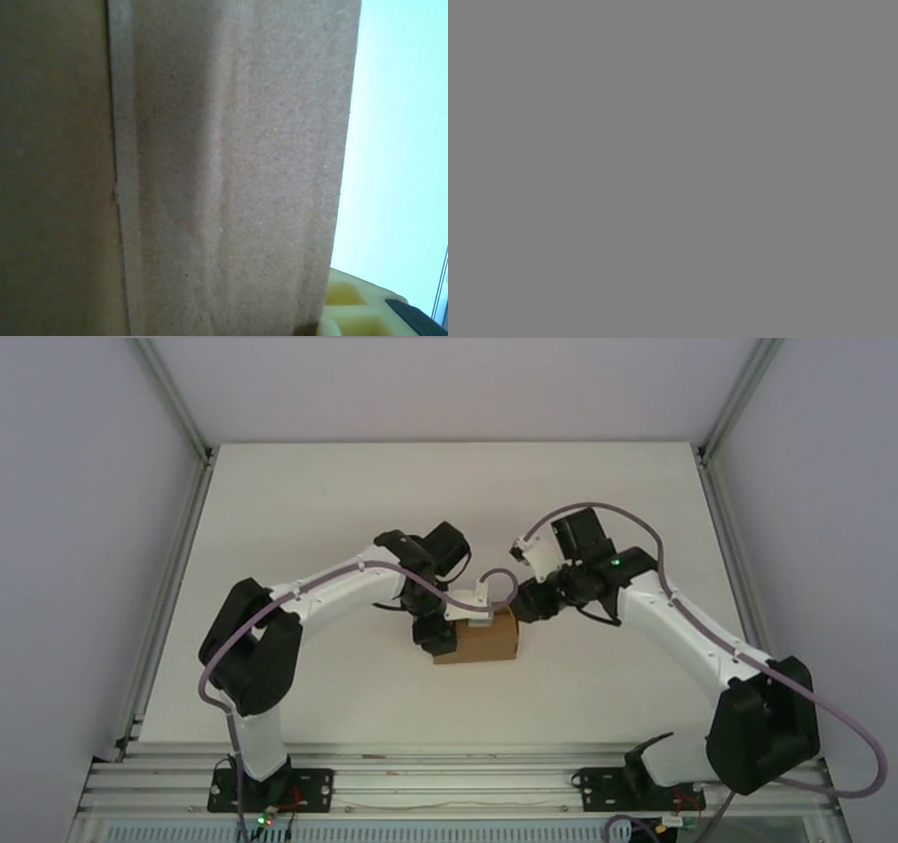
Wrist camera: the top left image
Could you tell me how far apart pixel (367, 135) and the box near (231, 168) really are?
157 mm

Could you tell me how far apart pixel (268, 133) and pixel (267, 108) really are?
5 mm

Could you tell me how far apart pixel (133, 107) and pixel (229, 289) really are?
45 mm

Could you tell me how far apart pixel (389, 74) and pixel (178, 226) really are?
179 mm

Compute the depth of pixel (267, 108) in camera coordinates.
53 mm

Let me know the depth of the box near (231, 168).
56 mm

